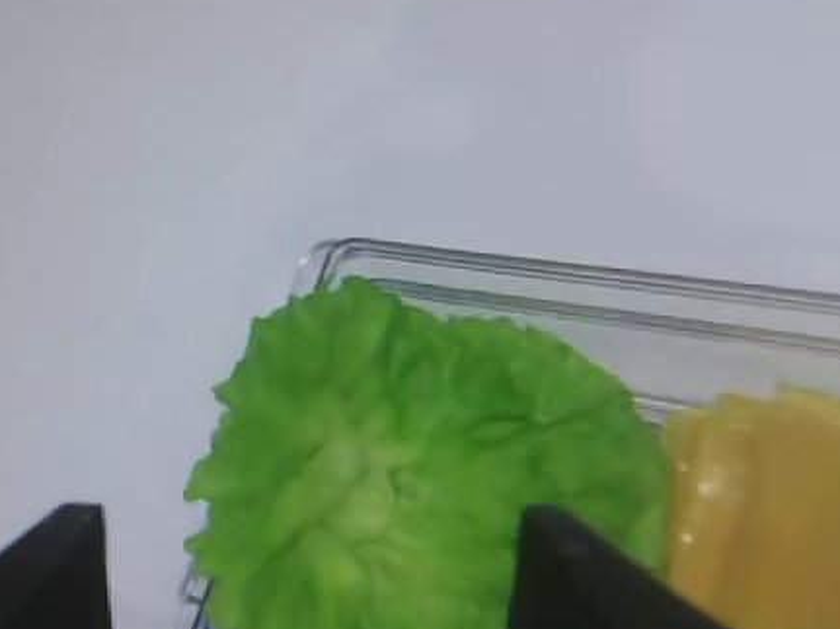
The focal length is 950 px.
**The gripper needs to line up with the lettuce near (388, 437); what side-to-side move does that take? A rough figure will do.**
Right 0.02 m.

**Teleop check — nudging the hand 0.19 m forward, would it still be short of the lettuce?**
No.

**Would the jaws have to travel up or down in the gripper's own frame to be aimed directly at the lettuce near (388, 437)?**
Down.

